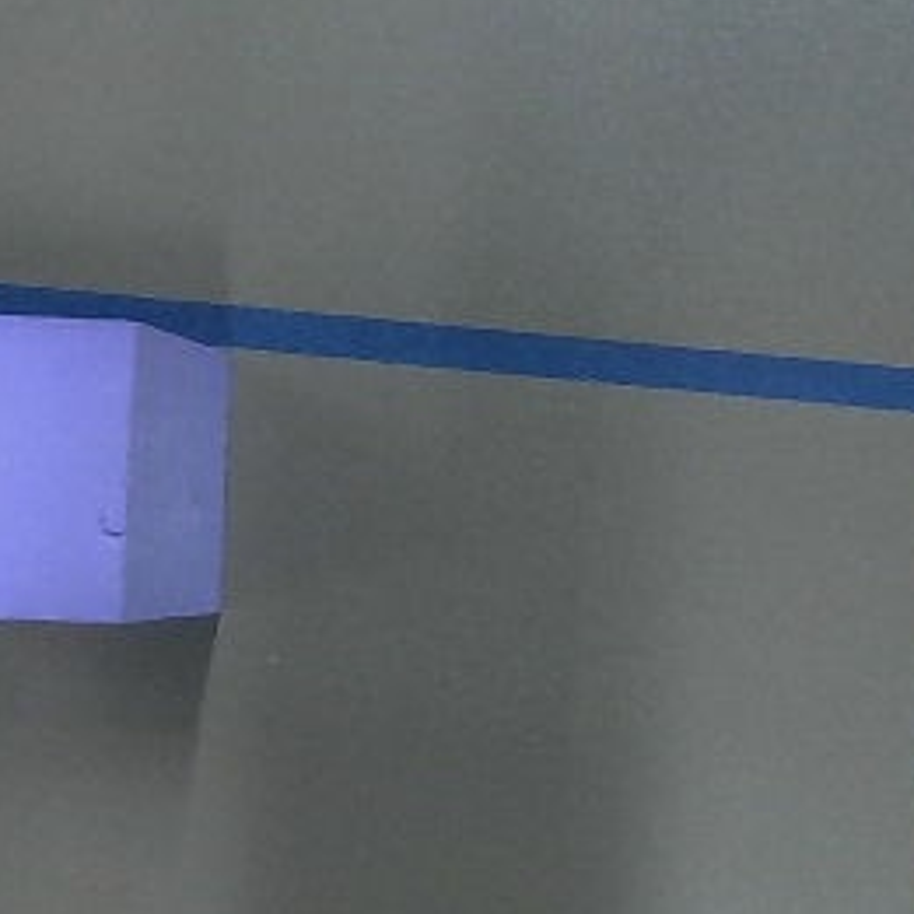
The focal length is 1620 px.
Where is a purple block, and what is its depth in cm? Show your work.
Position in the image: (29, 467)
Edges: (20, 619), (32, 321)
Size in the image = √((32 − 20)² + (619 − 321)²) = 298 px
Actual size ≈ 5.9 cm
Depth = focal length × actual size ÷ size in the image = 1620 × 5.9 ÷ 298 = 32.1 cm
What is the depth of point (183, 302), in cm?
38.2
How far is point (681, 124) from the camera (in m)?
0.381
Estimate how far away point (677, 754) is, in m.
0.374
